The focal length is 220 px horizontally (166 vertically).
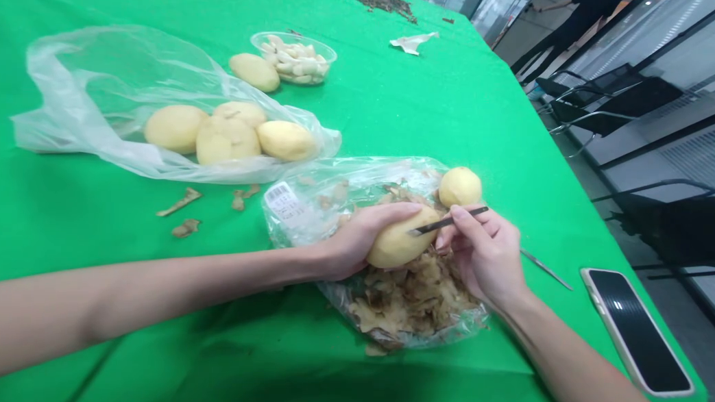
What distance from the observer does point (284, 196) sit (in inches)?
8.77

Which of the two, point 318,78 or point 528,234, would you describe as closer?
point 528,234

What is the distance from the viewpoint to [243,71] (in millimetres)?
342

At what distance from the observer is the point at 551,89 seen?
73.14 inches

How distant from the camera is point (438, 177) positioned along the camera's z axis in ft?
1.02

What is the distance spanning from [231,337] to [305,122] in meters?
0.28

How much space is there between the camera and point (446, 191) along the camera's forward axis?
0.26m

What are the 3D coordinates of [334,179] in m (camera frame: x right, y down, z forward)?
(-0.026, -0.036, 0.264)

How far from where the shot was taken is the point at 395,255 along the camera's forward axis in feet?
0.60

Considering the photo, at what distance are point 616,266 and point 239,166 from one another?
0.53 metres

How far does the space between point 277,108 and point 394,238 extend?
0.869ft

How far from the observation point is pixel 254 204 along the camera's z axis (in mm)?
257

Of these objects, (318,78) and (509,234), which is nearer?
(509,234)

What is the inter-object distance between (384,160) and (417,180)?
0.06 meters

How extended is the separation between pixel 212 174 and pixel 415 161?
247 millimetres

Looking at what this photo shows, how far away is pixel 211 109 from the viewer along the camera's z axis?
285 mm

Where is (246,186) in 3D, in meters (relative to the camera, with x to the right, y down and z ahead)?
(-0.124, -0.025, 0.271)

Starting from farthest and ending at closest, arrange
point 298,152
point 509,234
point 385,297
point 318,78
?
1. point 318,78
2. point 298,152
3. point 385,297
4. point 509,234

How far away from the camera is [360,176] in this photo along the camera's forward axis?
281 millimetres

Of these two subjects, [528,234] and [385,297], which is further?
[528,234]

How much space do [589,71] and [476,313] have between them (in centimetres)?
591.4

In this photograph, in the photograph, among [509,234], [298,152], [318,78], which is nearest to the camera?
[509,234]

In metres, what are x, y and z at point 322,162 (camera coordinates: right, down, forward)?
(-0.039, -0.061, 0.257)
